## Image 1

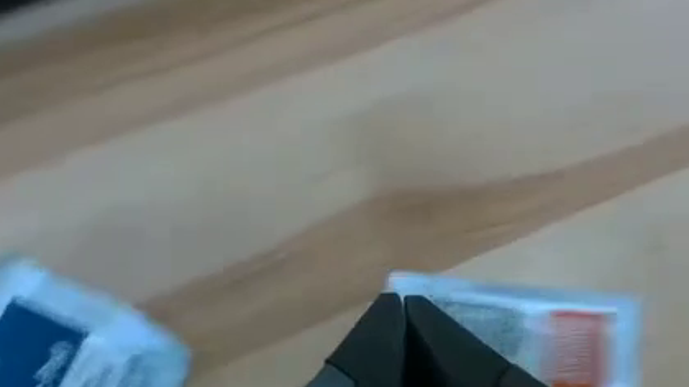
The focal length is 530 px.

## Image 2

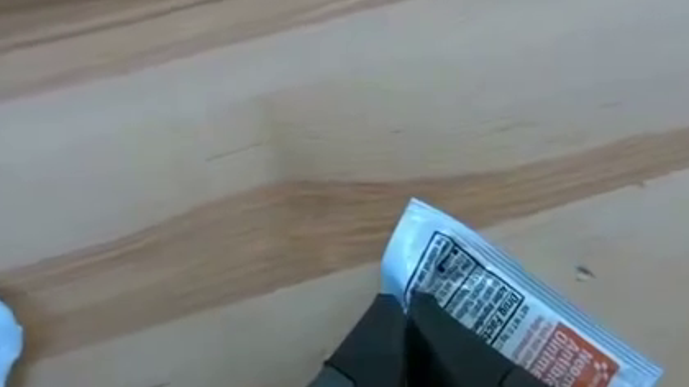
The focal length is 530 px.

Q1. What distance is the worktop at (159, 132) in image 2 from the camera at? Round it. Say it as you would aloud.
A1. eleven centimetres

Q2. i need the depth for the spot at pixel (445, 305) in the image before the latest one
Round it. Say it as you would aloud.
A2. thirteen centimetres

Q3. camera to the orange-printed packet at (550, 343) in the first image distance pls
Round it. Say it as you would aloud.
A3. thirteen centimetres

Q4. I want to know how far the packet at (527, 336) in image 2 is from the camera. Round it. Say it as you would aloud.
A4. ten centimetres

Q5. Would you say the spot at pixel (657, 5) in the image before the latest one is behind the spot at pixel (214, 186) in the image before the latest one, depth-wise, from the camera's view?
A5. yes

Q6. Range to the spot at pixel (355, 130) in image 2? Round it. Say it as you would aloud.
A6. twelve centimetres

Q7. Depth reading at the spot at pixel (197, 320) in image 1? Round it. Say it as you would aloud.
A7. twelve centimetres

